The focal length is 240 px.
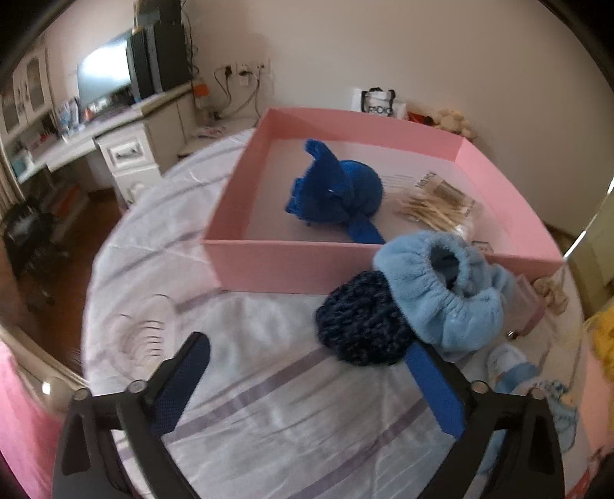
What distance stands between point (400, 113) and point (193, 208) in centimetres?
118.0

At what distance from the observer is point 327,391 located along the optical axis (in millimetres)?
114

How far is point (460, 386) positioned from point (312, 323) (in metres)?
0.090

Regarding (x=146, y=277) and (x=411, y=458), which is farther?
(x=146, y=277)

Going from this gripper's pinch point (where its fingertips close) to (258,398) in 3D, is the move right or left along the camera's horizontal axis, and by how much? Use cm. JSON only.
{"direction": "left", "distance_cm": 2.6}

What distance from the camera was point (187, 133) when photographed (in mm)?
940

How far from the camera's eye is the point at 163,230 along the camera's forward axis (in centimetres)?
17.7

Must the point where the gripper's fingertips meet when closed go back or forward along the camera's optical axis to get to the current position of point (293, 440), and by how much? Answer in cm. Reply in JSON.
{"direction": "back", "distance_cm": 3.3}

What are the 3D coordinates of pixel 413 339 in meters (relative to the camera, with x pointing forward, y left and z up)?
(0.104, -0.050, -0.034)

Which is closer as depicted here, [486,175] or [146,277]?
[146,277]

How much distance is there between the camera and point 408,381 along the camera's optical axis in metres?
0.117

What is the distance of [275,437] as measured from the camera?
9.8 cm

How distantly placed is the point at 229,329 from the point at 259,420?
55mm

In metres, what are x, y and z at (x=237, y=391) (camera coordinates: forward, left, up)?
(0.111, 0.038, -0.064)

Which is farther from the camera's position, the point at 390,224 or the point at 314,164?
the point at 390,224

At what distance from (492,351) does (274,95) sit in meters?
1.374

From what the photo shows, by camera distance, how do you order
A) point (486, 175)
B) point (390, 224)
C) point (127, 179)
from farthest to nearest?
point (127, 179) > point (486, 175) > point (390, 224)

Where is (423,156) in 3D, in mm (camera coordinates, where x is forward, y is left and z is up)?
(297, -167, 166)

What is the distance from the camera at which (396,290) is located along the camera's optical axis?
9.8cm

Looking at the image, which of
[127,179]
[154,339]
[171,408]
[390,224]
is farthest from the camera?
[127,179]

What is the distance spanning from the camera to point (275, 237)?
17.7 centimetres

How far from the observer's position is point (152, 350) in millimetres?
120

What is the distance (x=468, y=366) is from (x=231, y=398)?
0.144 metres

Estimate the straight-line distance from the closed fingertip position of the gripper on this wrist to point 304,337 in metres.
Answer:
0.005

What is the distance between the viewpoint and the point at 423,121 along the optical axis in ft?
3.312

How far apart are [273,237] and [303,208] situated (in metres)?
0.038

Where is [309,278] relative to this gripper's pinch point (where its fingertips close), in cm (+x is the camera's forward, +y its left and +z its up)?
(0.9, 0.0, 3.0)
